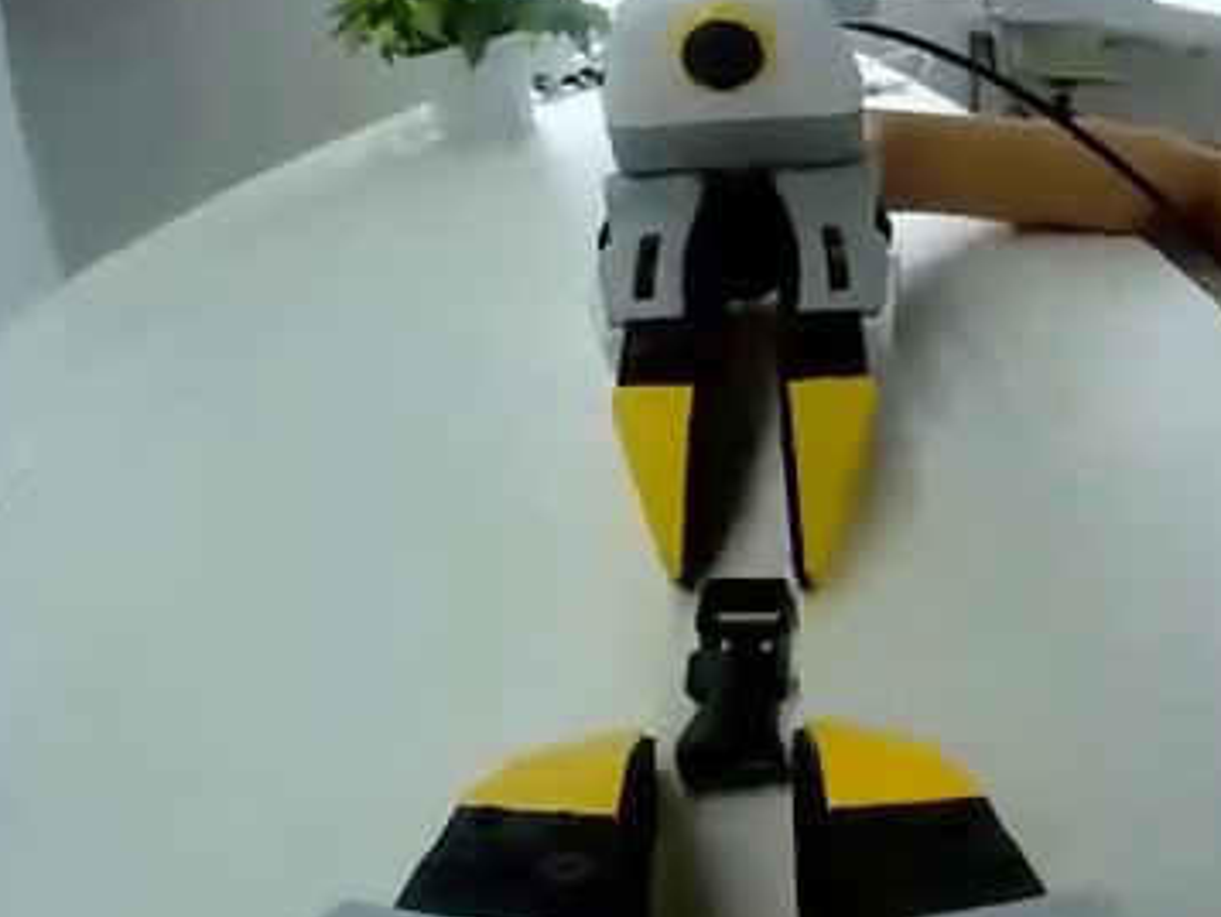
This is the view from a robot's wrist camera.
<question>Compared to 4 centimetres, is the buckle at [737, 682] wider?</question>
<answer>nope</answer>
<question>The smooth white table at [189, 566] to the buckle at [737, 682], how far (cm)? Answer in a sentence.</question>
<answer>The distance separating the smooth white table at [189, 566] and the buckle at [737, 682] is roughly 18.2 centimetres.</answer>
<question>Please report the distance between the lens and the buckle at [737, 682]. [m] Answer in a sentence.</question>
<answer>Measured from the camera, the buckle at [737, 682] is 0.131 metres away.</answer>
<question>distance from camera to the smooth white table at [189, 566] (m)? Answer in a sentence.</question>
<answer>From the viewpoint of this photo, the smooth white table at [189, 566] is 0.188 metres away.</answer>
